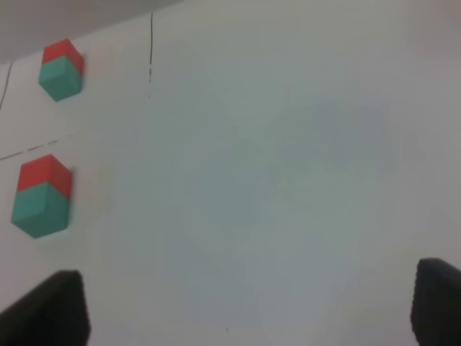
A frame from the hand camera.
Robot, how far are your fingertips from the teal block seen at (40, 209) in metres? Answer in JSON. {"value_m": 0.38}
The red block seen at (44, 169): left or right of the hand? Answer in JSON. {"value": "left"}
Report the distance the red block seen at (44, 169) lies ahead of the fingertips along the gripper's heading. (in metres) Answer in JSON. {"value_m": 0.34}
